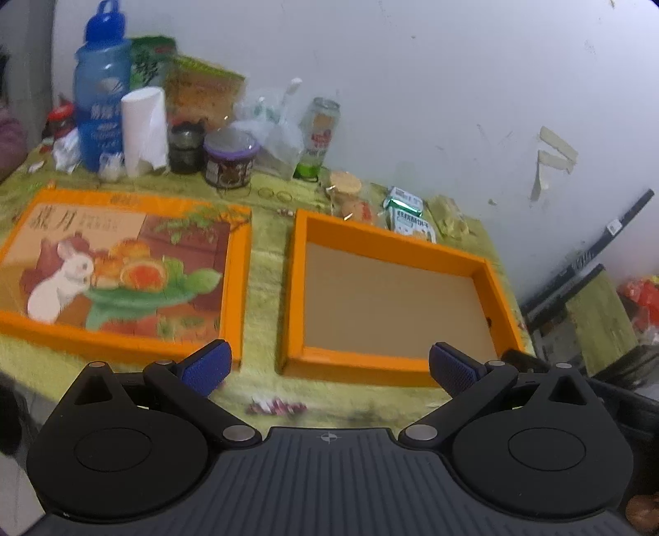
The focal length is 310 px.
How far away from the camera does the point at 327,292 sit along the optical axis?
44.6cm

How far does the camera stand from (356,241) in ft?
1.639

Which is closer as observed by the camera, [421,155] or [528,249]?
[421,155]

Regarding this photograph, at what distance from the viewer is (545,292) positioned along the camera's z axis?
973mm

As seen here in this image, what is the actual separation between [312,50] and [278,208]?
0.312 metres

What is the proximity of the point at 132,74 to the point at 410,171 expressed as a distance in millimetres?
667

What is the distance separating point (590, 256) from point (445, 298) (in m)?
0.793

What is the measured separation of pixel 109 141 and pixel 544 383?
0.627 metres

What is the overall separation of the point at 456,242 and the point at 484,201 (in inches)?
7.07

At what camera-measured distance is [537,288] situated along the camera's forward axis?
1.005 meters

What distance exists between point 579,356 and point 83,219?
134.5 cm

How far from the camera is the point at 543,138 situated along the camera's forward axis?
0.571 metres

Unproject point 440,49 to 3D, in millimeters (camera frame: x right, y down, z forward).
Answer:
(212, -426, 455)

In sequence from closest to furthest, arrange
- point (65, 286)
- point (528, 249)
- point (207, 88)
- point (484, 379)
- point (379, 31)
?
point (484, 379)
point (65, 286)
point (379, 31)
point (207, 88)
point (528, 249)

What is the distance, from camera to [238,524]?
0.116 feet

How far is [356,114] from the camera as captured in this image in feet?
1.879

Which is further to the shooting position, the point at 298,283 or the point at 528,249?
the point at 528,249

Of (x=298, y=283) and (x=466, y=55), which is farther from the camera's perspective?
(x=466, y=55)

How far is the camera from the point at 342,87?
529mm

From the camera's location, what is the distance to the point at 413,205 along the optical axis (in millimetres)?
633

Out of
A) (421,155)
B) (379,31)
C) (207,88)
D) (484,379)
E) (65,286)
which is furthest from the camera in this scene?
(421,155)

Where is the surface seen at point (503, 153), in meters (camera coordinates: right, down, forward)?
(0.414, -0.281, 0.616)

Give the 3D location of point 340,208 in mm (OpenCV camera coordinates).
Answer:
(19, -113, 546)
